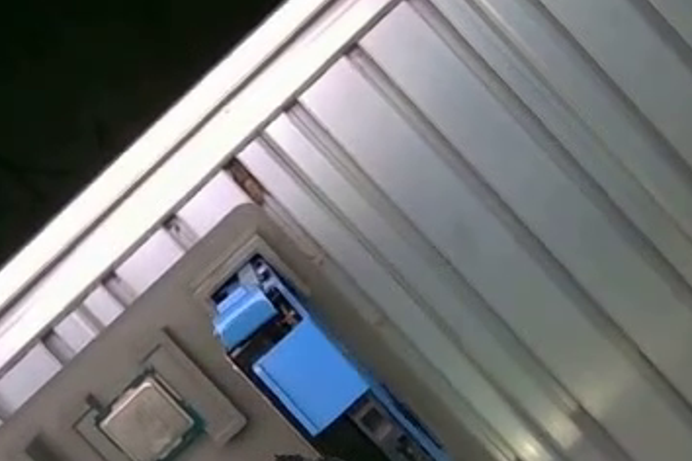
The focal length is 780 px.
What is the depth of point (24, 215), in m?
1.192
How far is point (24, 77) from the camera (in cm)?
119.0
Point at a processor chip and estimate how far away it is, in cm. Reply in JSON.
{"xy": [143, 422], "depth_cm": 34.8}
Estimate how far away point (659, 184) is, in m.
0.377
